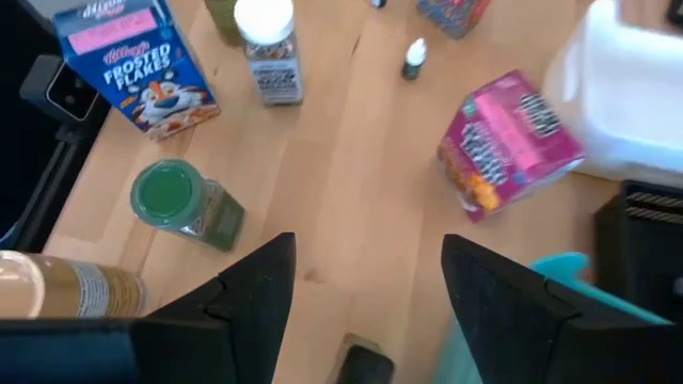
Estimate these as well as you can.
Moving the green-lidded jar over to the pink box at pixel (510, 144) requires a horizontal shift in the frame to the right.
the on-screen vertical direction for getting the green-lidded jar to the pink box at pixel (510, 144) is up
